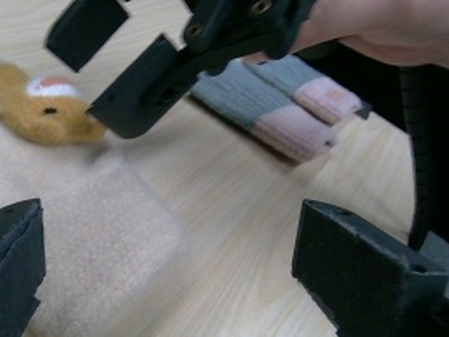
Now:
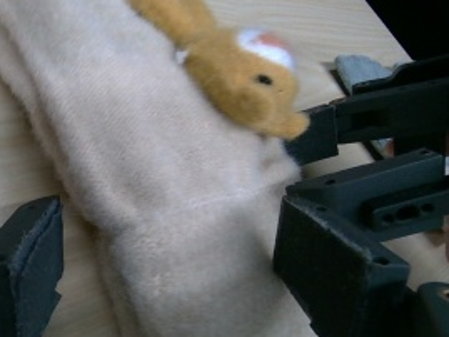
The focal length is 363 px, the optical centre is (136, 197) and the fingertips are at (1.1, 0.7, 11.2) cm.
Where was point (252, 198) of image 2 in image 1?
[82, 186]
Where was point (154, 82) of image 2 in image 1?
out of view
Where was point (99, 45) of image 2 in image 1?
out of view
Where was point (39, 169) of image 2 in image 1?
out of view
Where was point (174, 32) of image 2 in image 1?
out of view
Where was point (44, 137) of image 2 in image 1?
out of view
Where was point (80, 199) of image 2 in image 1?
out of view
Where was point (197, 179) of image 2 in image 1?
[27, 191]
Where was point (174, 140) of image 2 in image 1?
[1, 173]
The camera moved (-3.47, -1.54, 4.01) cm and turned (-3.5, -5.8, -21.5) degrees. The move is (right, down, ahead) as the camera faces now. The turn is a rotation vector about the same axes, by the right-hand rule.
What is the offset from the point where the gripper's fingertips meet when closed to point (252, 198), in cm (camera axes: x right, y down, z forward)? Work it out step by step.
Same point in image 1: (82, 186)
Lens distortion: small
Corrected for the turn = (82, 186) rotated by (3.5, 5.8, 21.5) degrees = (130, 152)
Parallax in x = 130 - 252 = -122 px
Pixels from centre = 130 - 136 = -6 px
Depth = (focal length · move right - pixels from centre · move ahead) / parallax = (363 · (-3.47) - (-6) · 4.01) / (-122) = (-1259.61 - (-24.06)) / (-122) = -1235.55 / (-122) = 10.1 cm
Right of the camera = (x - centre x) · depth / focal length = (252 - 136) · 10.1 / 363 = 3.2 cm
Down from the camera = (y - centre y) · depth / focal length = (198 - 197) · 10.1 / 363 = 0.0 cm
Offset = (right, down, depth) - fingertips = (3.2, 0.0, 10.1) - (1.1, 0.7, 11.2) = (2.1, -0.7, -1.1) cm
If I closed now, would that point be between the fingertips? maybe
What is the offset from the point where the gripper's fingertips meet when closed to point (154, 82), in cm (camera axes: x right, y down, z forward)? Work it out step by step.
Same point in image 1: out of view, so can't triangulate
Depth ≈ 8.6 cm
Right of the camera = (x - centre x) · depth / focal length = (154 - 136) · 8.6 / 363 = 0.4 cm
Down from the camera = (y - centre y) · depth / focal length = (82 - 197) · 8.6 / 363 = -2.7 cm
Offset = (right, down, depth) - fingertips = (0.4, -2.7, 8.6) - (1.1, 0.7, 11.2) = (-0.7, -3.4, -2.6) cm
If I closed now, would that point be between the fingertips? no
